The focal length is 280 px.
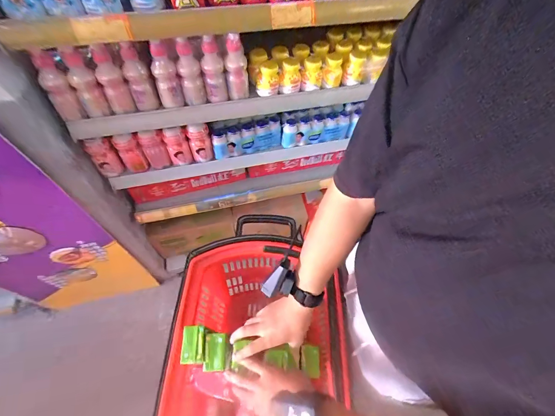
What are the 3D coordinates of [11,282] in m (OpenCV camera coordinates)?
(-0.935, 0.263, 0.972)

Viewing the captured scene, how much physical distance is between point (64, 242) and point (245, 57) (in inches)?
30.71

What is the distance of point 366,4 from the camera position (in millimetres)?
604

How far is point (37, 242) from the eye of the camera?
2.740 feet

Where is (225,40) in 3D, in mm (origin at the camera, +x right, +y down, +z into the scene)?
(-107, -348, 574)

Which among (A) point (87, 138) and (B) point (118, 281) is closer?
(A) point (87, 138)

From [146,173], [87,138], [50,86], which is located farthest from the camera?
[146,173]

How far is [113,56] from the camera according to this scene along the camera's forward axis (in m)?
0.524

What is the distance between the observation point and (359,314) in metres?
0.519

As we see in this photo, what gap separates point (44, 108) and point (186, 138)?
11.52 inches

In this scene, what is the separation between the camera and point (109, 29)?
473 mm

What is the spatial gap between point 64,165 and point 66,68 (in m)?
0.232

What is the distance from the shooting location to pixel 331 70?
706 mm

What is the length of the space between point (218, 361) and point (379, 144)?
460 mm

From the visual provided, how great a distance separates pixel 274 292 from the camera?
468 mm

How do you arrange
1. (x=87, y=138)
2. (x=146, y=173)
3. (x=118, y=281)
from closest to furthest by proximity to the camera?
1. (x=87, y=138)
2. (x=146, y=173)
3. (x=118, y=281)

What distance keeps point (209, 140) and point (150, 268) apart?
68.1 cm

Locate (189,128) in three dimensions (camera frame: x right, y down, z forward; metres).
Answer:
(-0.231, -0.208, 0.722)

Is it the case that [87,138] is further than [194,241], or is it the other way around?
[194,241]

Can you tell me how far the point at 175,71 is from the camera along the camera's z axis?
59.0 cm

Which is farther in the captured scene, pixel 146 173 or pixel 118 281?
pixel 118 281

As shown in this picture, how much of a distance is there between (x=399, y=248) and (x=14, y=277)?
1.246m

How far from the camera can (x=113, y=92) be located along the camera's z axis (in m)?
0.584
